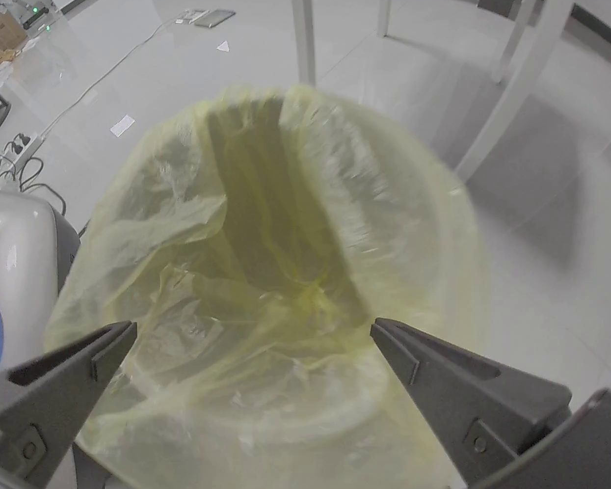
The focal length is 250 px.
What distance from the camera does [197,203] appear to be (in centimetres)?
15.8

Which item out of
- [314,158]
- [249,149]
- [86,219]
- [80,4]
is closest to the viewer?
[314,158]

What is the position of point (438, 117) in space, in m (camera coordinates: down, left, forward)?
(-0.243, -0.283, 0.462)

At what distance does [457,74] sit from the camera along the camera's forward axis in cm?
50.8

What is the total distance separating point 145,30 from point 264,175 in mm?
1186

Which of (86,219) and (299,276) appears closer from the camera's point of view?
(299,276)

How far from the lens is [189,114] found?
17.0cm

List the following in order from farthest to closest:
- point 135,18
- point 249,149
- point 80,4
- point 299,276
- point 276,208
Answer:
1. point 80,4
2. point 135,18
3. point 299,276
4. point 276,208
5. point 249,149

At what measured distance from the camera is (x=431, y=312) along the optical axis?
124 millimetres

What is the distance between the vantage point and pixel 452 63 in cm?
52.6

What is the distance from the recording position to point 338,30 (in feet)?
1.937

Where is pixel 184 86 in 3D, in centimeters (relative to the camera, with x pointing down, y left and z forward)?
(-41.5, 31.1, 53.7)

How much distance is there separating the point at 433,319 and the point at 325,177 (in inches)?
4.08

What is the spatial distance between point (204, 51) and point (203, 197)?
73.8cm

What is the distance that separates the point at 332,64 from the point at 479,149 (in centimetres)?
40.2

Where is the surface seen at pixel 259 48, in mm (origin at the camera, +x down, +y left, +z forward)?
(-546, 107, 575)

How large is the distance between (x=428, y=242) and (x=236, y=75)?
0.628 metres

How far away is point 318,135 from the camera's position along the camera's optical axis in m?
0.170

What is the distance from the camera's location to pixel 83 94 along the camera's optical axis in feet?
1.911

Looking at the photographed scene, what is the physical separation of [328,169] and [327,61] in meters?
0.547

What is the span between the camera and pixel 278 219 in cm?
25.9

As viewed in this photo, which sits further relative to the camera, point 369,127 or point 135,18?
point 135,18

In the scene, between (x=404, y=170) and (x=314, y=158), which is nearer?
(x=404, y=170)
